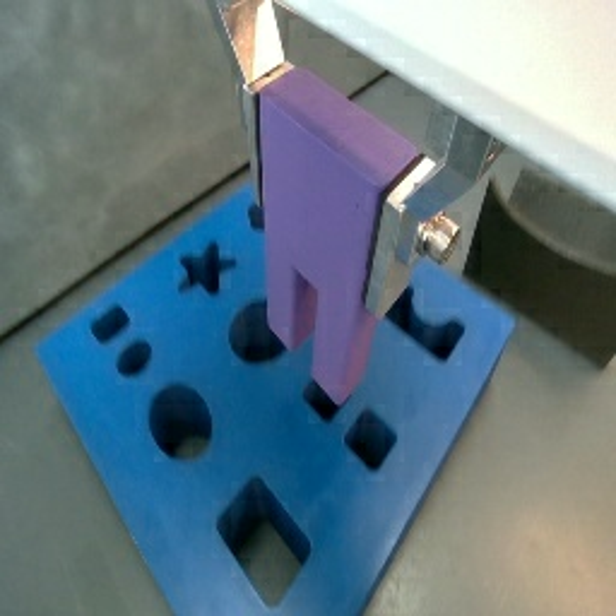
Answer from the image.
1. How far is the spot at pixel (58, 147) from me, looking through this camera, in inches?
13.5 inches
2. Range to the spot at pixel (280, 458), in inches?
8.0 inches
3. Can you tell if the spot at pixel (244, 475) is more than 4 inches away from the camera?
yes
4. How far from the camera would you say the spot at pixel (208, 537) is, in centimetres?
18.3 centimetres
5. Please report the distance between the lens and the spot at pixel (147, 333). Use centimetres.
25.2 centimetres
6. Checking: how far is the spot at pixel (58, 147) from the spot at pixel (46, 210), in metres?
0.045 metres
